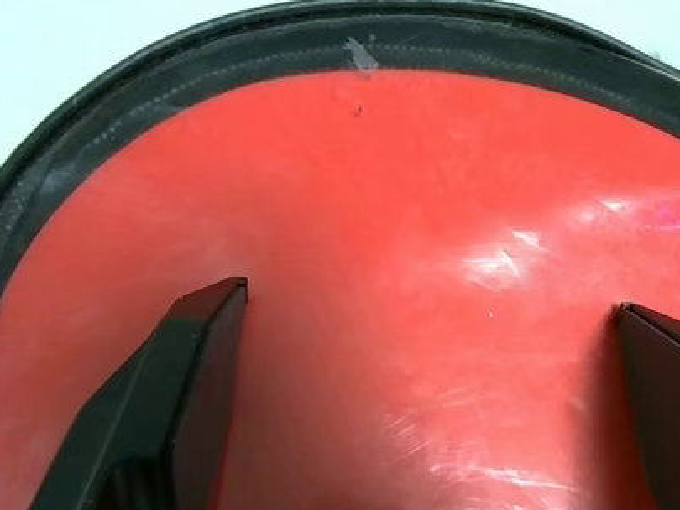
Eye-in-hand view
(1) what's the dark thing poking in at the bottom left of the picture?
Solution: a gripper finger
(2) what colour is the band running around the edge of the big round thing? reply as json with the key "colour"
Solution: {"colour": "black"}
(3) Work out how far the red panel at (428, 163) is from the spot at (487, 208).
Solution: 0.017 m.
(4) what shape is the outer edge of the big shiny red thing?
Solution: its outer edge is curved, like part of a circle or oval.
